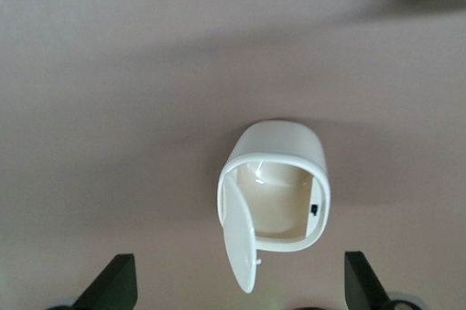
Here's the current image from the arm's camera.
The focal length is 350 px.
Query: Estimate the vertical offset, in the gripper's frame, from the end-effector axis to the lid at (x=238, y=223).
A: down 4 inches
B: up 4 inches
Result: A
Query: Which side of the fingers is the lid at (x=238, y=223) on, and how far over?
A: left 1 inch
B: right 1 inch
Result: A
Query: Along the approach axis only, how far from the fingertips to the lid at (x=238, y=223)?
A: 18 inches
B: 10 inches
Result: B
